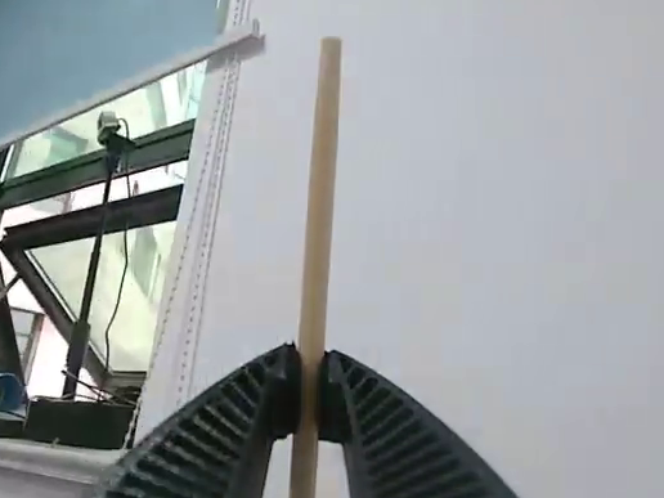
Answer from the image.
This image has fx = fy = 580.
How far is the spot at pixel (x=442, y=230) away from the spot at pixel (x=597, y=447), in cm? 19.4
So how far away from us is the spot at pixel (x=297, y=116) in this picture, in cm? 62.5
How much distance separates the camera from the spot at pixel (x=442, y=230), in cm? 48.5
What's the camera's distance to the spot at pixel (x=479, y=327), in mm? 439
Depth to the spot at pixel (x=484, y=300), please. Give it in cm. 44.5
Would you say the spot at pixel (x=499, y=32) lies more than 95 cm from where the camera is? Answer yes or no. No.
